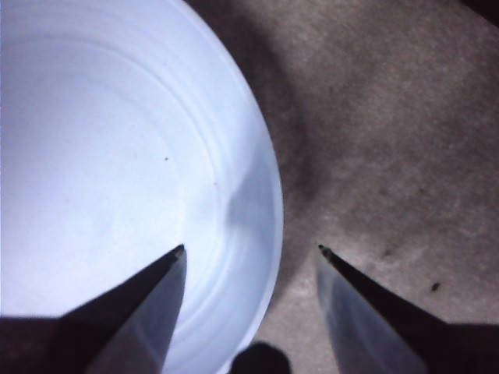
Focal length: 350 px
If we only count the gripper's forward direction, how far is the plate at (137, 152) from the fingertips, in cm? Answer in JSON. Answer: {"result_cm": 3.2}
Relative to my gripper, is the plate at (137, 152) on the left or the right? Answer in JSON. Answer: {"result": "left"}
